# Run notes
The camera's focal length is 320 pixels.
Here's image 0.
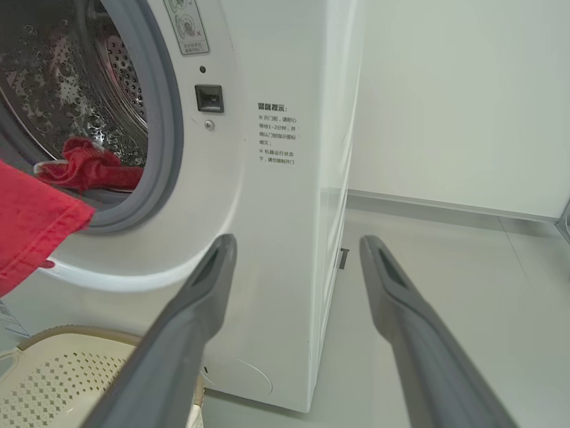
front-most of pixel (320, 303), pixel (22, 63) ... pixel (320, 303)
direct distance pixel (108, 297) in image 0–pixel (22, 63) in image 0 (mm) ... 353
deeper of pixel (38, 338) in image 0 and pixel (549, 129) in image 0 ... pixel (549, 129) in image 0
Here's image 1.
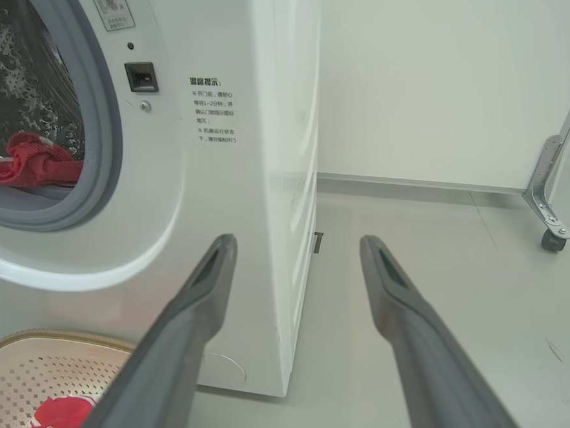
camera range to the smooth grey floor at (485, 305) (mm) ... 615
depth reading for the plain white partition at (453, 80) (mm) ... 698
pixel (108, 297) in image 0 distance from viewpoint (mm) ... 400
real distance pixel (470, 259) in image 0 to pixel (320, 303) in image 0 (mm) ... 583
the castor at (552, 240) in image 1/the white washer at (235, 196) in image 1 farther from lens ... castor
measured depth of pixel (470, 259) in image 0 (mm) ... 784
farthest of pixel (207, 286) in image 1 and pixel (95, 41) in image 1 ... pixel (95, 41) in image 1
